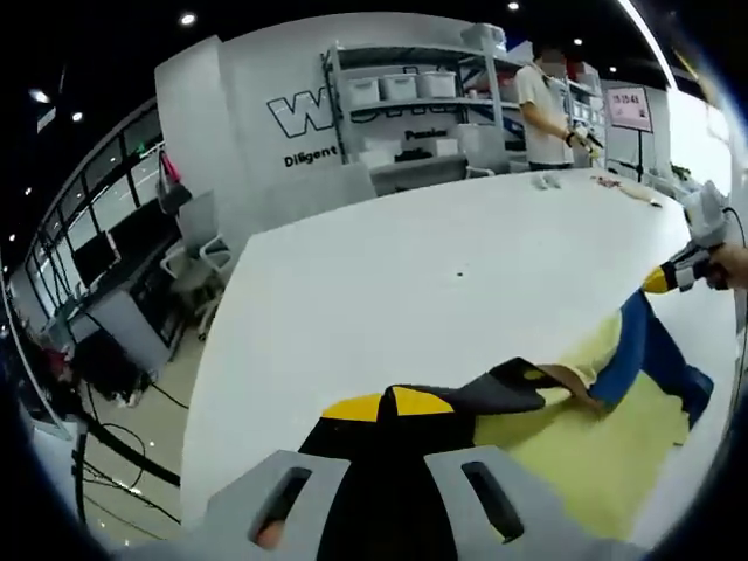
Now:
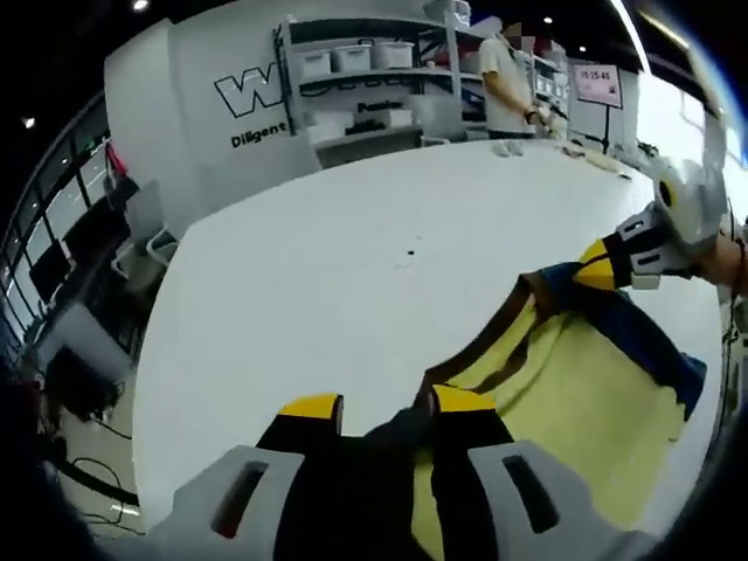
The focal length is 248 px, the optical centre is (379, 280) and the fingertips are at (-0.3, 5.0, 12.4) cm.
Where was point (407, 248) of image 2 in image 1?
[456, 270]
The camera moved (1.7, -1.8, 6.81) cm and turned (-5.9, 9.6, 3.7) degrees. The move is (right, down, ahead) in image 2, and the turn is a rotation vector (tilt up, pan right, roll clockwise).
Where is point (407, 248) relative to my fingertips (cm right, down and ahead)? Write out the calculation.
In image 1: (456, 270)
Lens distortion: small
Without the rotation = (456, 270) rotated by (5.9, -9.6, -3.7) degrees = (411, 241)
Shift in y = 241 - 248 = -7 px, too small to triangulate
Estimated depth: about 36.6 cm
Right of the camera = (x - centre x) * depth / focal length = (407 - 379) * 36.6 / 248 = 4.1 cm
Down from the camera = (y - centre y) * depth / focal length = (248 - 280) * 36.6 / 248 = -4.7 cm
Offset = (right, down, depth) - fingertips = (4.1, -4.7, 36.6) - (-0.3, 5.0, 12.4) = (4.4, -9.7, 24.2) cm
Between the fingers? no
